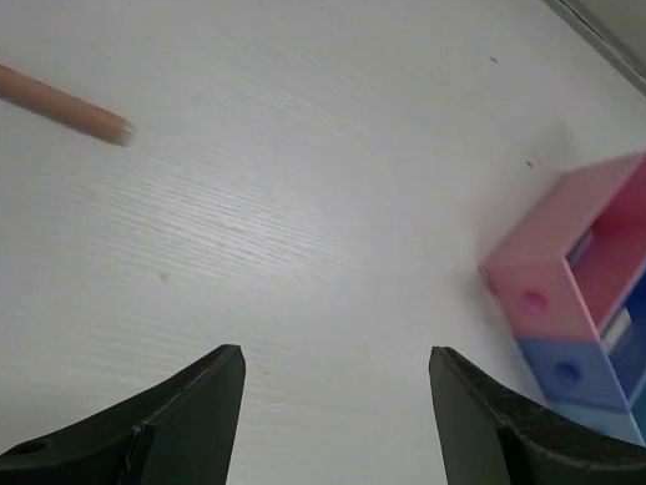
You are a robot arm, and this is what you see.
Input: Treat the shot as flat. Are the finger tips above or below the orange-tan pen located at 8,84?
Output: The finger tips appear below the orange-tan pen located at 8,84 in the shot.
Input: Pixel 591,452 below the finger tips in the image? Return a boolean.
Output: True.
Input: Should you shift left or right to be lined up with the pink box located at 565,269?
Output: Going by the photo, right.
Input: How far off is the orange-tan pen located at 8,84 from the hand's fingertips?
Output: It's 19.7 centimetres.
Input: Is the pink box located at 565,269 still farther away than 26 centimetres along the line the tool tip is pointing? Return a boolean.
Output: False
